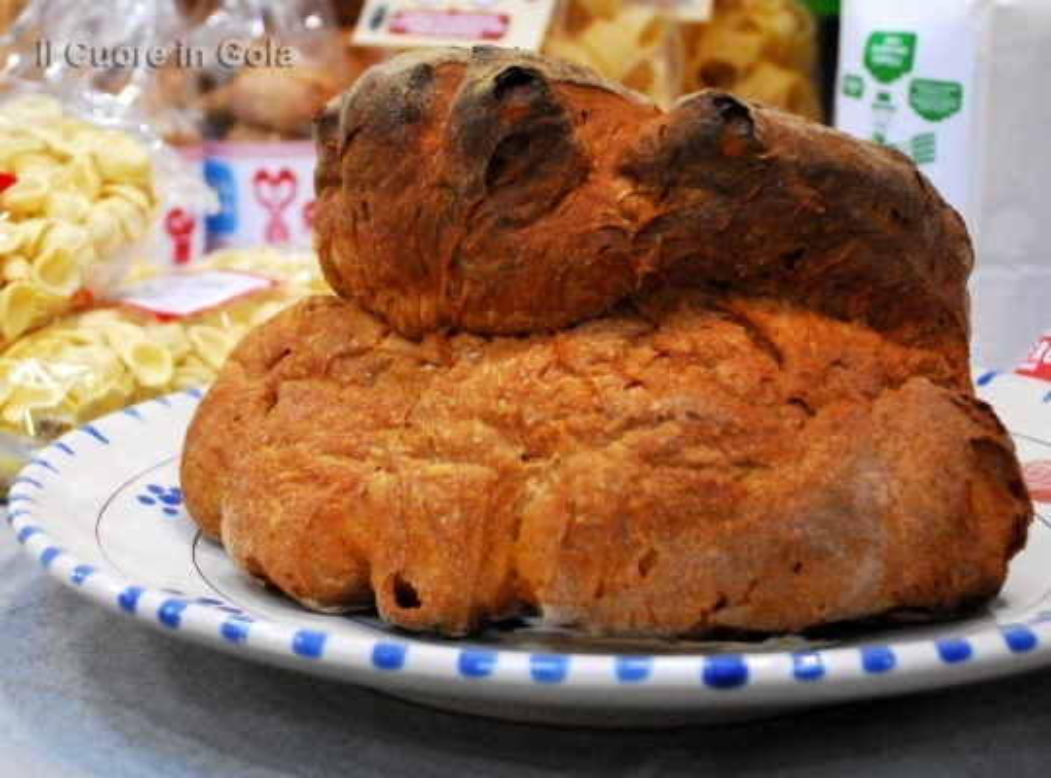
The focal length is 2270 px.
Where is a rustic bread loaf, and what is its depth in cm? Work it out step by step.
Location: (608, 370)
Endpoints: (240, 347), (993, 417)
Span in the image = sqrt((993 - 240)**2 + (417 - 347)**2) = 756 px
True span ~ 26.9 cm
Depth = focal length * true span / span in the image = 2270 * 26.9 / 756 = 80.8 cm
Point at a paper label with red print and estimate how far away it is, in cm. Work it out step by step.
Location: (191, 292)
Endpoints: (115, 300), (275, 281)
Span in the image = sqrt((275 - 115)**2 + (300 - 281)**2) = 161 px
True span ~ 8.0 cm
Depth = focal length * true span / span in the image = 2270 * 8.0 / 161 = 112.8 cm
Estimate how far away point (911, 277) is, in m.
0.824
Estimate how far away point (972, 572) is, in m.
0.794
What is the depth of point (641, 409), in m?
0.793
